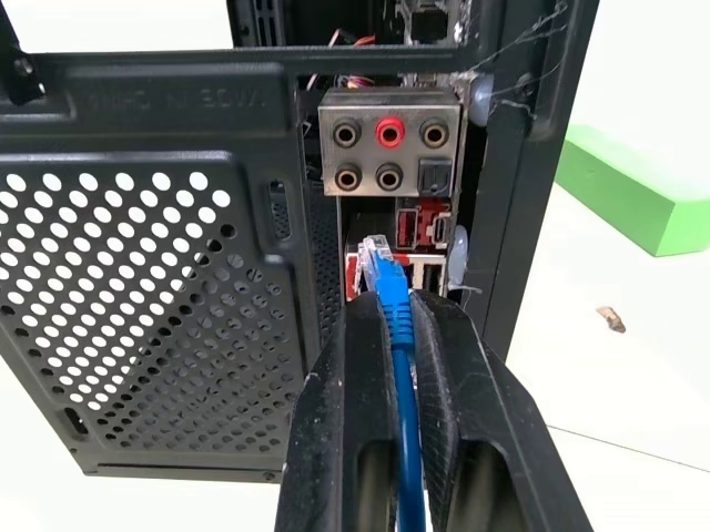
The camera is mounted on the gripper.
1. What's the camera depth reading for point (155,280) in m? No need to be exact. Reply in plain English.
It's about 0.14 m away.
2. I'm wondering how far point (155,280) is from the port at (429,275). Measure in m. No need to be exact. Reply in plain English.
approx 0.09 m
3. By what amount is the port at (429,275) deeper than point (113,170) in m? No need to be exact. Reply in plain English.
0.03 m more distance.
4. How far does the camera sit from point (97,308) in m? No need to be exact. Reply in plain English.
The depth is 0.14 m.
